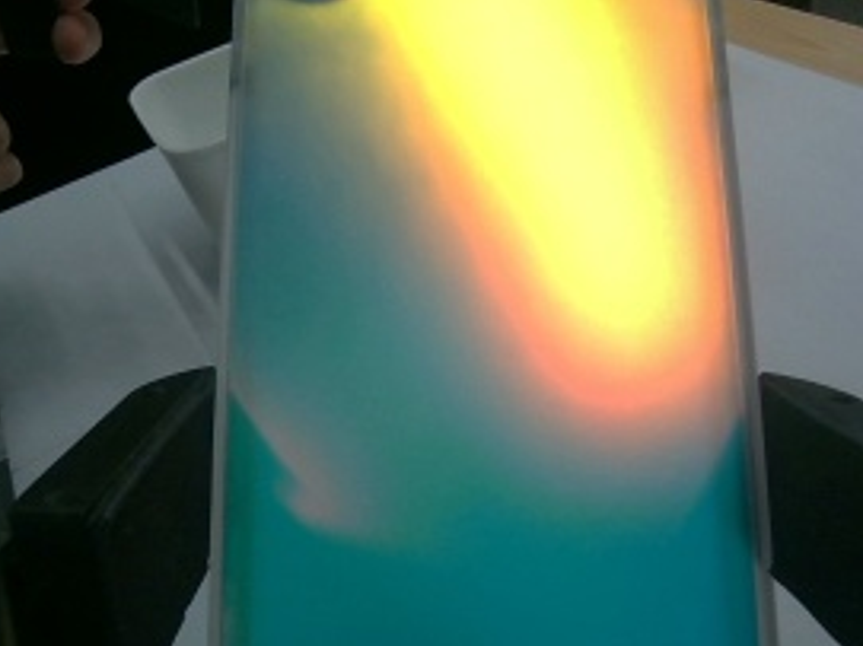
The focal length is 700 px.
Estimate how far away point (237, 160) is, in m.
0.088
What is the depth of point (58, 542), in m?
0.060
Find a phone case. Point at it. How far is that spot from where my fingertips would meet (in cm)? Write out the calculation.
Where the fingertips would meet: at (474, 418), depth ≈ 11.2 cm
Phone case: at (492, 593), depth ≈ 7.9 cm
Ahead = object depth − fingertip depth = 7.9 − 11.2 = -3.3 cm
Right of the fingertips ≈ -0.1 cm
Down from the fingertips ≈ 1.8 cm
Straight-line distance = √(ahead² + right² + down²) = √((-3.3)² + (-0.1)² + 1.8²) = 3.8 cm
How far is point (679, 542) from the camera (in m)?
0.080
